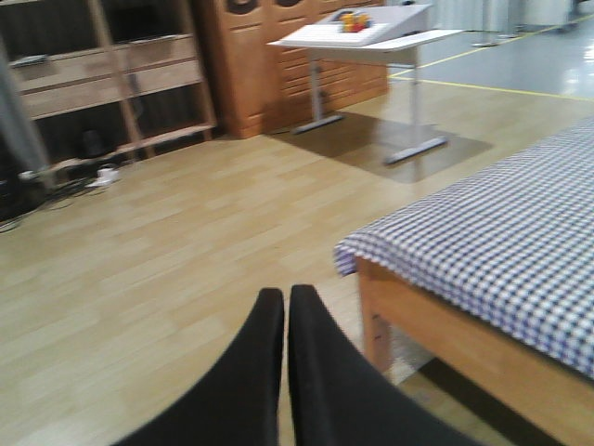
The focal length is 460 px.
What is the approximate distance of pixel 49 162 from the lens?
3.151 metres

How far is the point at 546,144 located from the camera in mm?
1371

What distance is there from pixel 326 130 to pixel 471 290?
2666 mm

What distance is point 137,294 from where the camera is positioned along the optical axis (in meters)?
1.811

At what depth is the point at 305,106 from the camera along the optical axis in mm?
3747

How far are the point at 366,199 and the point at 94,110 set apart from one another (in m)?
2.153

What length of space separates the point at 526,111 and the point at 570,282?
9.247 ft

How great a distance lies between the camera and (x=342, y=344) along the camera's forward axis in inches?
3.47

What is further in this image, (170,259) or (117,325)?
(170,259)

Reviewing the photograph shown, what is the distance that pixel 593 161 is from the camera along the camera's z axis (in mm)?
1216

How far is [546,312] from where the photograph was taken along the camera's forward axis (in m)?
0.757

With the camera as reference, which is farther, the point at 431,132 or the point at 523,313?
the point at 431,132

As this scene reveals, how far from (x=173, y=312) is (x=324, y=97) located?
2.611 metres

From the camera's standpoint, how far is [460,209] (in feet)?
3.548

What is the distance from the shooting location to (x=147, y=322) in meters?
1.642

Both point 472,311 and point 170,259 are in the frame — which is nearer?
point 472,311

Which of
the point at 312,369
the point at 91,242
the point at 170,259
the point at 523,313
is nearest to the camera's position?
the point at 312,369

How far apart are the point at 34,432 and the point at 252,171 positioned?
185.9 cm

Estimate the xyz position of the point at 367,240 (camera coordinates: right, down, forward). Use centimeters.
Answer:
(18.7, 8.2, 105.1)

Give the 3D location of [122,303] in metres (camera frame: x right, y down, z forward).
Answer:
(-0.625, 0.378, 1.771)

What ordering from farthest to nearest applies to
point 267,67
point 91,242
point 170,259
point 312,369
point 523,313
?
1. point 267,67
2. point 91,242
3. point 170,259
4. point 523,313
5. point 312,369

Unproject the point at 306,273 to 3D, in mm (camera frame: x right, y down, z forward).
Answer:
(83, 269, 1787)

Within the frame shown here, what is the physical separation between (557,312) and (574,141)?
2.700ft
